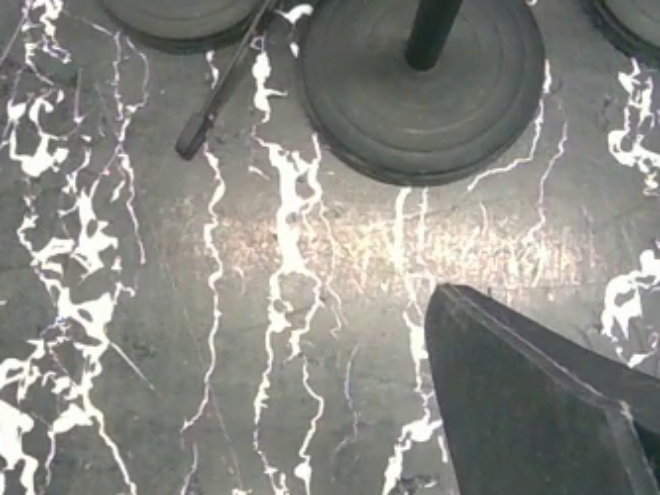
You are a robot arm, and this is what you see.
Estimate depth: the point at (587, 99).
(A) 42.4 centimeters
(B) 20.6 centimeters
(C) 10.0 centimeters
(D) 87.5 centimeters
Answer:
(A)
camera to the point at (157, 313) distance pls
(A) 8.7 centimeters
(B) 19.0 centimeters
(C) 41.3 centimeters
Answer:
(C)
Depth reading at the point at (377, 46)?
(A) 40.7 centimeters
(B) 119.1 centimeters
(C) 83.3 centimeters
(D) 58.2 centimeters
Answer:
(A)
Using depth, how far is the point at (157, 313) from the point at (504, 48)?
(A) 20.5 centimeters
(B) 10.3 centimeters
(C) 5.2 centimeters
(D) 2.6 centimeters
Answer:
(A)
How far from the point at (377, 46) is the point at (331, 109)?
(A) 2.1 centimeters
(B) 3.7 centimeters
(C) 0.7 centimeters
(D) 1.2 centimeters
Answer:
(B)
